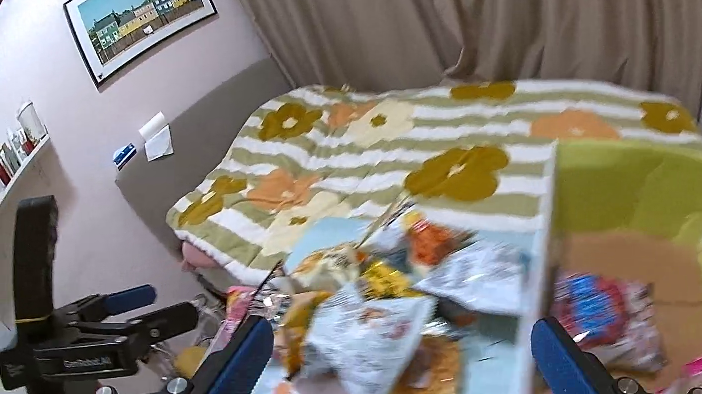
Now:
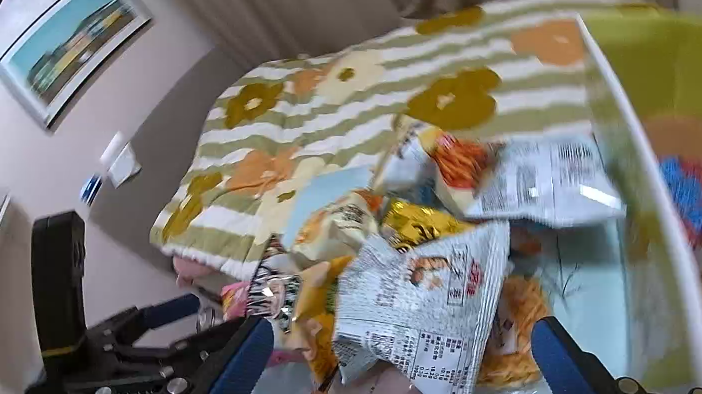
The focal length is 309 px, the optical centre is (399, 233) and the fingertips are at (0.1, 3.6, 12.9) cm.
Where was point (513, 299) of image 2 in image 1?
[433, 351]
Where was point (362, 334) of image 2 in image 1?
[321, 345]
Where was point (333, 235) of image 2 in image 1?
[324, 273]
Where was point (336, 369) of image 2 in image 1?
[301, 367]
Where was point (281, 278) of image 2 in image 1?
[279, 295]
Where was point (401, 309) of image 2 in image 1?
[348, 337]
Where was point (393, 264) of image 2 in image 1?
[354, 307]
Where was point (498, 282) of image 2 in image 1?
[416, 336]
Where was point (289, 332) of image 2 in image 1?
[275, 333]
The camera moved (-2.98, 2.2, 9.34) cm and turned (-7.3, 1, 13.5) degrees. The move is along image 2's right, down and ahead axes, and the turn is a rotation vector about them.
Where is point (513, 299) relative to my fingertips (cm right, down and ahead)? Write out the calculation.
In image 1: (433, 351)
Lens distortion: small
Corrected for the turn = (433, 351) rotated by (7.3, -1, -13.5) degrees = (447, 298)
Disparity in x = 447 - 513 = -66 px
Pixels from centre = 447 - 399 = 48 px
Depth = (focal length * move right - pixels from centre * move ahead) / disparity = (309 * (-2.98) - 48 * 9.34) / (-66) = (-920.82 - 448.32) / (-66) = -1369.14 / (-66) = 20.7 cm
Right of the camera ≈ 8.2 cm
Down from the camera ≈ 4.7 cm
Offset = (right, down, depth) - fingertips = (8.2, 4.7, 20.7) - (0.1, 3.6, 12.9) = (8.1, 1.1, 7.8) cm
Between the fingers? no
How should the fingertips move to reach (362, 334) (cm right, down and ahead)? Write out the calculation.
In image 1: (321, 345)
Lens distortion: too large to triangulate
Depth ≈ 16.4 cm
Right of the camera ≈ -2.1 cm
Down from the camera ≈ 5.6 cm
Offset = (right, down, depth) - fingertips = (-2.1, 5.6, 16.4) - (0.1, 3.6, 12.9) = (-2.2, 2.0, 3.5) cm
Between the fingers? no
